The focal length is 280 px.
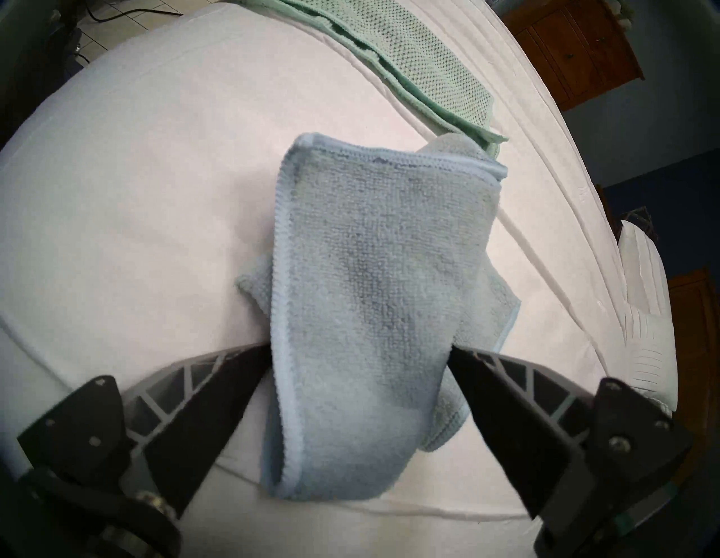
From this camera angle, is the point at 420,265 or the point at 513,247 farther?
the point at 513,247

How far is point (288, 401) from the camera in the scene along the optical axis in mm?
73

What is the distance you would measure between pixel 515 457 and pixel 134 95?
18.2 cm

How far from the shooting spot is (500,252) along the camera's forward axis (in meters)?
0.205

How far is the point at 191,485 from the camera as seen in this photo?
0.190 feet

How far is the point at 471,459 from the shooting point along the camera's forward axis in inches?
5.34

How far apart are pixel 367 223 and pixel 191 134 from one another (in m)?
0.077

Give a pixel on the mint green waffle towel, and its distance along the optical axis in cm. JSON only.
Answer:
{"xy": [427, 63], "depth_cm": 21.0}

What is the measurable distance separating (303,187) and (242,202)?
0.103 feet

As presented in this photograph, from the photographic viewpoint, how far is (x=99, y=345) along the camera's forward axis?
66 millimetres

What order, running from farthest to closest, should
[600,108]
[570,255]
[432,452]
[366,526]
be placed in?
[600,108], [570,255], [432,452], [366,526]

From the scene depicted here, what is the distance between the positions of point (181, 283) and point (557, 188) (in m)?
0.508

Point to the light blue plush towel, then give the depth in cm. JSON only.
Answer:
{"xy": [374, 272], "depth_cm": 8.9}

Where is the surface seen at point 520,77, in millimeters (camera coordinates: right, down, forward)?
(313, -373, 450)

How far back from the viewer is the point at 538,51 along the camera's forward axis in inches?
46.66

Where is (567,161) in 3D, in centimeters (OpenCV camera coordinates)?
(44.0, -23.1, 50.4)

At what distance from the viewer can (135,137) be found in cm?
8.5

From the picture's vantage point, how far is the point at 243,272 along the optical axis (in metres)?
0.095
